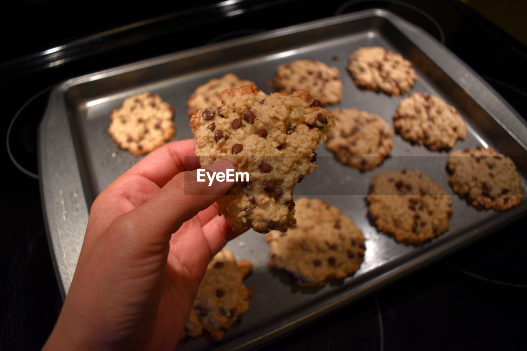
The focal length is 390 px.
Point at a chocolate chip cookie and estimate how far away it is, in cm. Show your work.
Pixel: (262, 152)
Opposite edges: (257, 231), (265, 94)
Size in pixels = √((265 - 257)² + (231 - 94)²) = 137 px
Real size ≈ 7.5 cm
Depth = focal length · real size / size in pixels = 390 · 7.5 / 137 = 21.4 cm
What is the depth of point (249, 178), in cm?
20.7
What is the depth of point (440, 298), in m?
0.311
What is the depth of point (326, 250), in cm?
30.6
